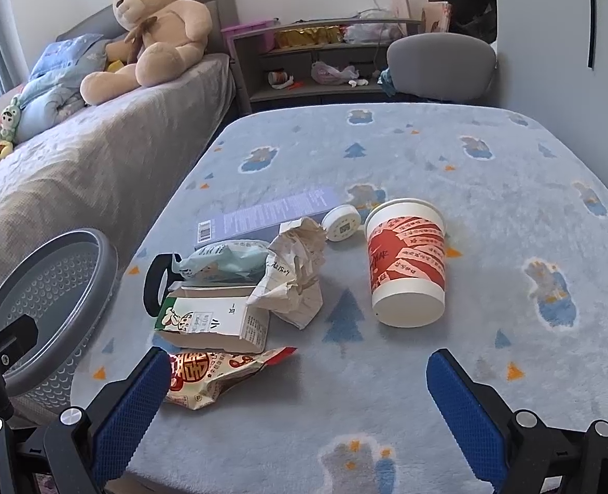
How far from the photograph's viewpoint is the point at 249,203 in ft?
1.30

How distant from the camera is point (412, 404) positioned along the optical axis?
0.618 ft

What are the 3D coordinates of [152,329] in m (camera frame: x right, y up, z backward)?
(-0.141, -0.076, -0.266)

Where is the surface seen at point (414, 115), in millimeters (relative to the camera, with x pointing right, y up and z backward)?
(216, 258, -560)

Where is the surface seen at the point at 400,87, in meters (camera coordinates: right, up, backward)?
(0.316, 0.526, -0.918)

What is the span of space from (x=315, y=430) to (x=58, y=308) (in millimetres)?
476

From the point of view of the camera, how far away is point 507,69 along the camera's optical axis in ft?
2.31

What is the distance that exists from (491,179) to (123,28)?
6.857ft

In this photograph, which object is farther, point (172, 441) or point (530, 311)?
point (530, 311)

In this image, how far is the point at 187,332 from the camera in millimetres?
229

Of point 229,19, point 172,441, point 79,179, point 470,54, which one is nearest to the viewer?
point 172,441

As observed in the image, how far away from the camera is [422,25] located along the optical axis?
99.7 cm

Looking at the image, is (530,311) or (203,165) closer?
(530,311)

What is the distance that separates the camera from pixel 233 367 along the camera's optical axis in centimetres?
21.2

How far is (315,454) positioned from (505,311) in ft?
0.62

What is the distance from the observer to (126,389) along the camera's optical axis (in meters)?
0.08

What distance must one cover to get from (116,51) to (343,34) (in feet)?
4.27

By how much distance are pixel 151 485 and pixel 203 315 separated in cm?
14.8

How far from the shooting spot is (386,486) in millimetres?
149

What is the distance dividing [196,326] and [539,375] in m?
0.27

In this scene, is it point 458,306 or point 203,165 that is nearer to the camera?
point 458,306

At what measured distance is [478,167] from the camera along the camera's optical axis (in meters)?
0.40

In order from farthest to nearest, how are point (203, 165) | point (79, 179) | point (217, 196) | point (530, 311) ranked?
1. point (79, 179)
2. point (203, 165)
3. point (217, 196)
4. point (530, 311)
